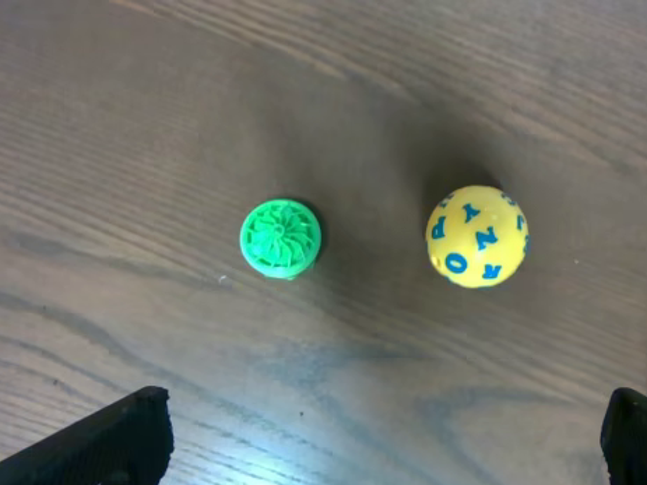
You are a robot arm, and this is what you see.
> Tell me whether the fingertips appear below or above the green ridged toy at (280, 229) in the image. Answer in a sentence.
The fingertips appear below the green ridged toy at (280, 229) in the image.
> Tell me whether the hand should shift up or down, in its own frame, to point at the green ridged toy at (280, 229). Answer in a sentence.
Shift down.
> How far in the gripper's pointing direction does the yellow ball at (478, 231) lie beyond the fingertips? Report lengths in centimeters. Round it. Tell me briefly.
17 cm more.
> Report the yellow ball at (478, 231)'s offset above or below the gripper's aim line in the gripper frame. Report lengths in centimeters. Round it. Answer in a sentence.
You'd move 3 cm down.
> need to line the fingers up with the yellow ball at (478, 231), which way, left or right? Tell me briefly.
Going by the photo, right.
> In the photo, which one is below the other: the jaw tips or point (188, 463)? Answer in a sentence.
Point (188, 463) appears below the jaw tips in the photo.
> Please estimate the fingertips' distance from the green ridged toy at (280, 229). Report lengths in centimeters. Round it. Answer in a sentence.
It measures 21 cm.
